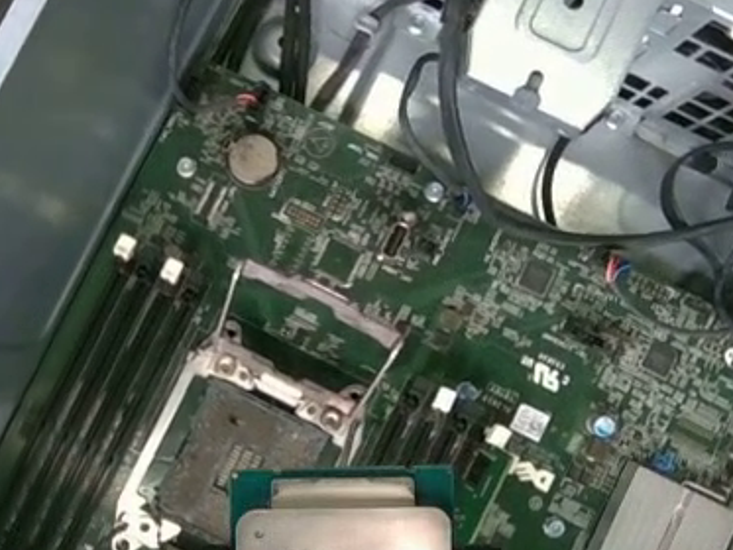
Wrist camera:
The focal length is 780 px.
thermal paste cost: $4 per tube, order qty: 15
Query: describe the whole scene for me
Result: The view looks down into an open metal computer case with a green motherboard inside. An open CPU socket sits between banks of black memory slots, and a processor with a metal lid is at the bottom edge of the view. Dark cables run along the top of the board, near a vented metal panel.
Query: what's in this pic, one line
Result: The inside of an open computer case, showing a green motherboard with an open CPU socket and a processor in the foreground.
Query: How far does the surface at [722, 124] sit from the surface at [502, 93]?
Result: ~124 mm
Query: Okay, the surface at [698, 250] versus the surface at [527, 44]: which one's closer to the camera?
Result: the surface at [527, 44]
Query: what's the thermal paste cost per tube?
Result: $4 per tube
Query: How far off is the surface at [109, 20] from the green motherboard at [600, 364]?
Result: ~223 mm
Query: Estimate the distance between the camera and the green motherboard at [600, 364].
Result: ~318 mm
